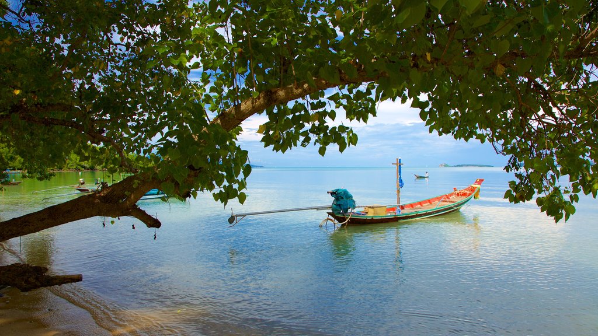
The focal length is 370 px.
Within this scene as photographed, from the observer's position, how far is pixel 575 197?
308 cm

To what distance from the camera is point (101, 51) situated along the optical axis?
202 inches

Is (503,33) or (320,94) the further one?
(320,94)

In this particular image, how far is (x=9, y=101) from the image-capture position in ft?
14.5

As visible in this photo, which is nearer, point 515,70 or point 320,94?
point 515,70

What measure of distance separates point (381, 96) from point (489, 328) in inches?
267

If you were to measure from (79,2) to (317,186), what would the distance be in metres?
46.9

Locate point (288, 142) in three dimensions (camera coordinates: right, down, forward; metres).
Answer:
(-0.09, -0.23, 3.33)

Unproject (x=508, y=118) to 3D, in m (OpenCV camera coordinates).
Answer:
(2.08, -0.49, 3.65)

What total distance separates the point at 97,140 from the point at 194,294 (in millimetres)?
5600

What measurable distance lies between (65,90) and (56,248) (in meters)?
10.2

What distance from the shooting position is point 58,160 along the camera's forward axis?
5.36 meters

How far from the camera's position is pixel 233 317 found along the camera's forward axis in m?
7.69

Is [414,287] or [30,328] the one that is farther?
[414,287]

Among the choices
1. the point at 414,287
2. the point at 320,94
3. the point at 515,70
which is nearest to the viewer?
the point at 515,70

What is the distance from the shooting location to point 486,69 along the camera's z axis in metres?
2.64

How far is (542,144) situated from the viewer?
3.14 metres

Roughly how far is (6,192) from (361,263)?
32255 millimetres

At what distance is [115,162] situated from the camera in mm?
4496

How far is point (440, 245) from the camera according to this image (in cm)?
1464

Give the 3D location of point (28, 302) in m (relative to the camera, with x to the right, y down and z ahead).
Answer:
(-5.05, 2.51, 6.88)

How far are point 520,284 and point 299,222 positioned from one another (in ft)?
37.4

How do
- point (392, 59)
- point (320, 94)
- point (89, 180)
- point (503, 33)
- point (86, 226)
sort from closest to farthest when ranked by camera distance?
1. point (503, 33)
2. point (392, 59)
3. point (320, 94)
4. point (86, 226)
5. point (89, 180)
